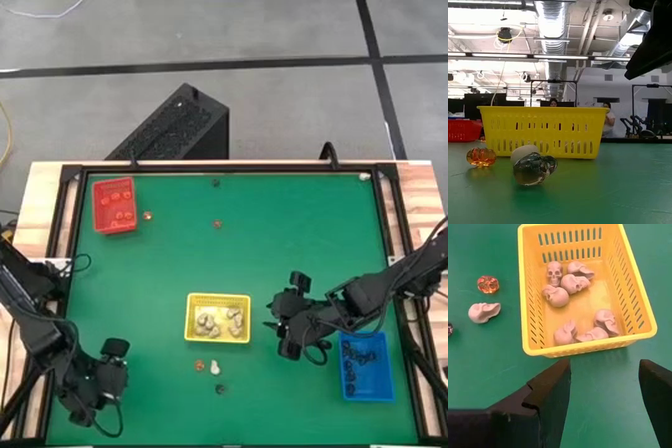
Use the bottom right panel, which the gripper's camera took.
**Question:** Forward gap along the tool axis between gripper tips and the orange pumpkin at (487,283)?
**Answer:** 15.9 cm

**Question:** Does the orange pumpkin at (487,283) lie left or right of the jaws?
**Answer:** left

**Question:** Along the gripper's pointing direction, how far is the fingertip plane from the cream skull at (483,311)?
**Answer:** 12.9 cm

